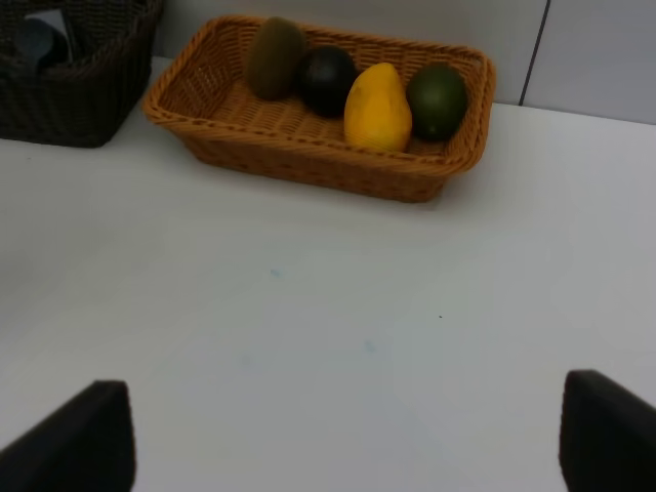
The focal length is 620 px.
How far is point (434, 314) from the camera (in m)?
0.49
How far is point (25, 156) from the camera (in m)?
0.61
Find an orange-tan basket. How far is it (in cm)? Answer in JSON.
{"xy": [201, 99], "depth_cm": 62.3}
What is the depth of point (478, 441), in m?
0.42
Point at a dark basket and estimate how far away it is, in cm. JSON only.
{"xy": [78, 101], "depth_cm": 56.4}
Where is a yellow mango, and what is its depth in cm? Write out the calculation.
Position in the image: (376, 112)
Endpoints: (345, 107), (408, 107)
Span in the image = 408 - 345 = 63 px
Physical span ~ 5.8 cm
Distance from the camera = focal length * physical span / span in the image = 620 * 5.8 / 63 = 57.1 cm
